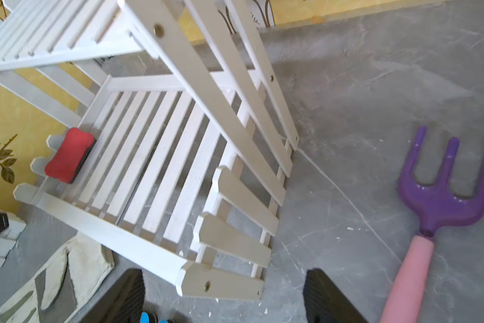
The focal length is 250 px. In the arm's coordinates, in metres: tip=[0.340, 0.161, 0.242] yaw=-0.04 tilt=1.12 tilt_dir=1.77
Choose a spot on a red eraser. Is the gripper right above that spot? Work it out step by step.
Red eraser: at (64, 166)
Where the gripper would land: (314, 311)
Error right in the image ≈ -0.276 m
Error up in the image ≈ 0.151 m
Image right, in the arm's axes = (cos(yaw), sin(yaw)) = (cos(-0.04), sin(-0.04)) = (0.999, -0.040)
Image up, in the arm's axes = (-sin(yaw), cos(yaw)) = (0.040, 0.999)
Move = error right × image right + error up × image up = -0.276 × (0.999, -0.040) + 0.151 × (0.040, 0.999) = (-0.270, 0.162) m
New position = tip + move = (0.340, 0.161) + (-0.270, 0.162) = (0.070, 0.323) m
Length of the move = √((-0.270)² + 0.162²) = 0.315 m
Lined up (within 0.02 m)? 0.315 ≥ 0.02, so no
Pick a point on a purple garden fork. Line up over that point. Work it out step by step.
Purple garden fork: at (440, 209)
Where the gripper would land: (314, 311)
Error right in the image ≈ 0.143 m
Error up in the image ≈ 0.083 m
Image right, in the arm's axes = (cos(yaw), sin(yaw)) = (cos(-0.04), sin(-0.04)) = (0.999, -0.040)
Image up, in the arm's axes = (-sin(yaw), cos(yaw)) = (0.040, 0.999)
Move = error right × image right + error up × image up = 0.143 × (0.999, -0.040) + 0.083 × (0.040, 0.999) = (0.146, 0.077) m
New position = tip + move = (0.340, 0.161) + (0.146, 0.077) = (0.486, 0.238) m
Length of the move = √(0.146² + 0.077²) = 0.165 m
Lined up before moving (within 0.02 m)? 0.165 ≥ 0.02, so no
